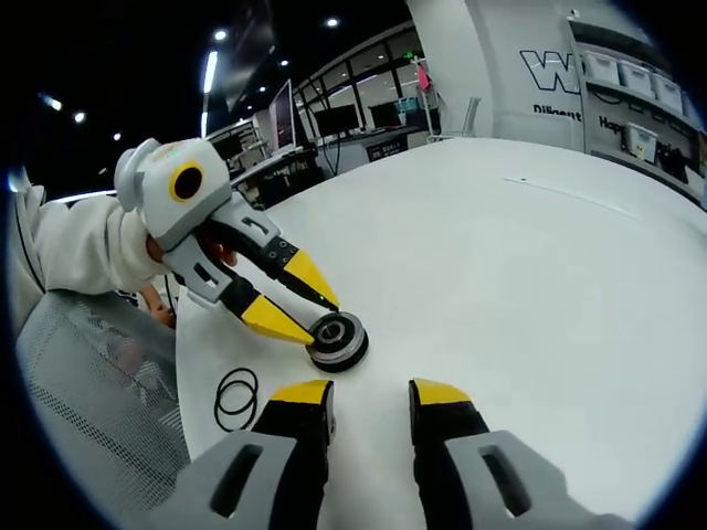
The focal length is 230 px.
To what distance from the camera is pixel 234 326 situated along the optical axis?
0.21m

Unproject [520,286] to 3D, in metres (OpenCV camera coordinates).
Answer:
(0.130, 0.012, 0.163)

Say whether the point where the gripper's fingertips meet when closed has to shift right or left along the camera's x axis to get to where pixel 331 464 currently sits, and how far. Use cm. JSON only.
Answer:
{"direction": "left", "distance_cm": 2.2}

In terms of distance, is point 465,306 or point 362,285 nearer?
point 465,306

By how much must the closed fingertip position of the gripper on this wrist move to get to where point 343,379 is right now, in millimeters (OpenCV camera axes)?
(-18, 9, 17)

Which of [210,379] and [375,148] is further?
[375,148]

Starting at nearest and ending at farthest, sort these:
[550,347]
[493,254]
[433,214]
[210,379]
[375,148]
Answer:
[550,347], [210,379], [493,254], [433,214], [375,148]

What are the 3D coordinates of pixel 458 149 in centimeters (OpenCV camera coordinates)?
(31.1, -40.1, 64.9)

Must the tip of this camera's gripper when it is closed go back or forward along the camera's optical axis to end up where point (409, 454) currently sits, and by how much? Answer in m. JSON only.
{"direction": "back", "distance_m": 0.032}

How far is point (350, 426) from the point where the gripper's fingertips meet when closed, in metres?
0.03

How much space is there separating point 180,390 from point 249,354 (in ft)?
0.30

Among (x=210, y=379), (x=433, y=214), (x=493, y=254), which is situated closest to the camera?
(x=210, y=379)

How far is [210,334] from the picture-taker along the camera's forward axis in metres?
0.21

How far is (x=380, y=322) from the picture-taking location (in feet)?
0.57

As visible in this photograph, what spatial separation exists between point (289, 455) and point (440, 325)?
13.3cm

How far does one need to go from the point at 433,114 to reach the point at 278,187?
2.43 m

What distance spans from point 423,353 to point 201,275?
0.16m

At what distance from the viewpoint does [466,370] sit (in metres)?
0.12

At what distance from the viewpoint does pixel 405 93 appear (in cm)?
276.2

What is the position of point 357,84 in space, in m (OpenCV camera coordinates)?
(-0.125, -3.393, 3.242)

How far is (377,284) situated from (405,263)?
0.124 ft

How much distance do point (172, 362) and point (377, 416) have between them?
257 mm

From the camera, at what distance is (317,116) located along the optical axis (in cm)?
221.9

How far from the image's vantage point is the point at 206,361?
0.586 feet

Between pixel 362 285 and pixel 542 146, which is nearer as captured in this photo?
pixel 362 285

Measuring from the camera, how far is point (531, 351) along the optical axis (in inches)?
4.63

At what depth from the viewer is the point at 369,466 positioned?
0.09 meters
